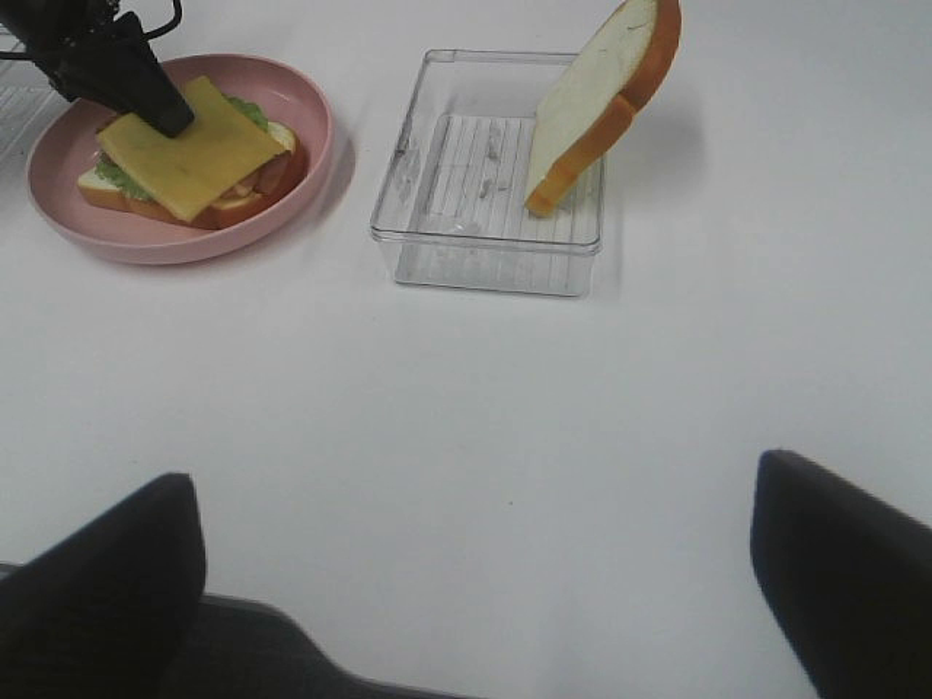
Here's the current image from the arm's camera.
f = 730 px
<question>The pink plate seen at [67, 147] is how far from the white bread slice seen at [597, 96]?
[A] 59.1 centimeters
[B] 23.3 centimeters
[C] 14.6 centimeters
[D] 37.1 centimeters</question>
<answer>[D]</answer>
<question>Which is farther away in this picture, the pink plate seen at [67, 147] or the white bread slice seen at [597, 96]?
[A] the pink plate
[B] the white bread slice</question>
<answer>[A]</answer>
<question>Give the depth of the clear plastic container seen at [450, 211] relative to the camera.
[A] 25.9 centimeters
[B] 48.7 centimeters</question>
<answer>[B]</answer>
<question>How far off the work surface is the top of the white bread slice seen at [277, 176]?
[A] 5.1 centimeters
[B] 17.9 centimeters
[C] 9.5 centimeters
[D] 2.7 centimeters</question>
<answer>[D]</answer>
